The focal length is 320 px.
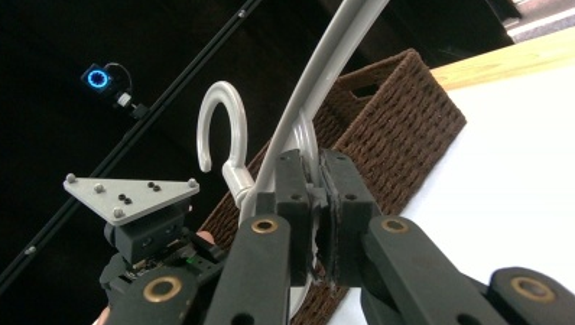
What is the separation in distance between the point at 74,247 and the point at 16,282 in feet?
0.663

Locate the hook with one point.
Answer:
(237, 132)

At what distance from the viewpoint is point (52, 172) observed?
1.041 m

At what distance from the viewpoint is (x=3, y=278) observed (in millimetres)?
1030

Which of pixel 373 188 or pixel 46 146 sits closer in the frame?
pixel 373 188

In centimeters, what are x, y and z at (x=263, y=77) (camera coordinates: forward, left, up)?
(126.5, 9.6, 34.5)

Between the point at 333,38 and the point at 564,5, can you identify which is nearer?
the point at 333,38

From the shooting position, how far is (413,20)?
128.9cm

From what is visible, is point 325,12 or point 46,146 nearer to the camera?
point 46,146

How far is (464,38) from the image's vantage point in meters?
1.206

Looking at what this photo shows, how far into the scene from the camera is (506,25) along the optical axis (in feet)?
4.205

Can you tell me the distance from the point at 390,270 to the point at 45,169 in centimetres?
127.9

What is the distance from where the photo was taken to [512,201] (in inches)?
10.76

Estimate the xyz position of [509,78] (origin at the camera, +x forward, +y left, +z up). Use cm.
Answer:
(38.3, -27.1, 10.3)

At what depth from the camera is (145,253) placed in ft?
0.700

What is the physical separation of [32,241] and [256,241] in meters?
1.321

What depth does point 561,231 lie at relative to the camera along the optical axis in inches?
9.04

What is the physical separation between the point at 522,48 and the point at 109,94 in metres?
1.113
